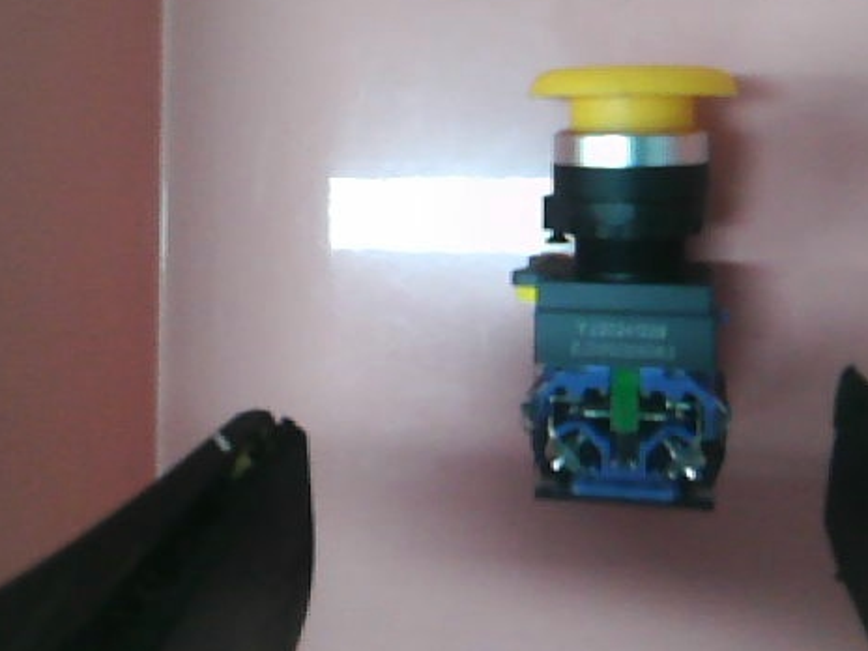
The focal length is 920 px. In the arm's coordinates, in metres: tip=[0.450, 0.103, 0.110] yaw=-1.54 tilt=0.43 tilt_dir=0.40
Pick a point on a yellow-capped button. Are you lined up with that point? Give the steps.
Yellow-capped button: at (614, 100)
Spot straight below the gripper: (607, 412)
Gap right in the picture ~ 0.003 m
Gap up in the picture ~ 0.054 m
Picture right, in the arm's axes = (cos(yaw), sin(yaw)) = (cos(-1.54), sin(-1.54)) = (0.031, -1.000)
Picture up, in the arm's axes = (-sin(yaw), cos(yaw)) = (1.000, 0.031)
Move = gap right * picture right + gap up * picture up = 0.003 * (0.031, -1.000) + 0.054 * (1.000, 0.031) = (0.054, -0.001) m
Goal = tip + move = (0.450, 0.103) + (0.054, -0.001) = (0.504, 0.102) m
Length of the move = sqrt(0.054**2 + (-0.001)**2) = 0.054 m
Lined up (within 0.02 m)? 0.054 >= 0.02, so no
